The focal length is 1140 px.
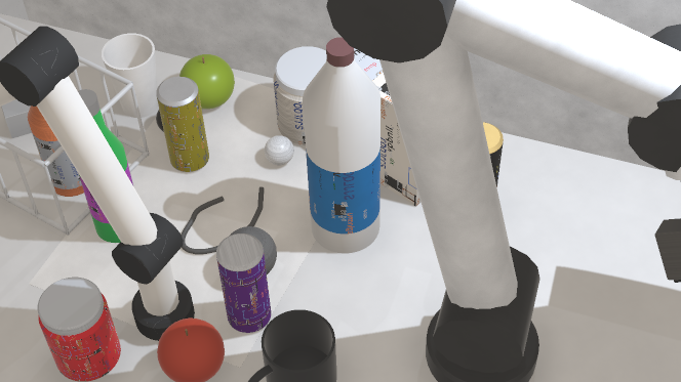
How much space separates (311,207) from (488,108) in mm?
643

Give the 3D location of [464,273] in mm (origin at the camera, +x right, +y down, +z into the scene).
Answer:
(126, 85, 1160)

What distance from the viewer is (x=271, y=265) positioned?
1.38 metres

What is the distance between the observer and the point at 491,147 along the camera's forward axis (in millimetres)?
1364

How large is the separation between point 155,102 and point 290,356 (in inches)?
17.95

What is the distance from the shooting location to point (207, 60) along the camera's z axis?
1.56m

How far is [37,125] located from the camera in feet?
4.62

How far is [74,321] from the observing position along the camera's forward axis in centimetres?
124.3

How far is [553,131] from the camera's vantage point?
76.75 inches

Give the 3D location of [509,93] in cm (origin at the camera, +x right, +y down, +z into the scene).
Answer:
(28.3, -16.4, 191.9)

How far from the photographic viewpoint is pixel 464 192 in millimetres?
1072

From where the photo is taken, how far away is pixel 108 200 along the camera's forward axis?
3.942 feet

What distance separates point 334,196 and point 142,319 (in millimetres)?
269

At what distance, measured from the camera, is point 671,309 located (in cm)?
137.0

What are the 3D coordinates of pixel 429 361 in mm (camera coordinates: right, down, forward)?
(102, 196, 1311)
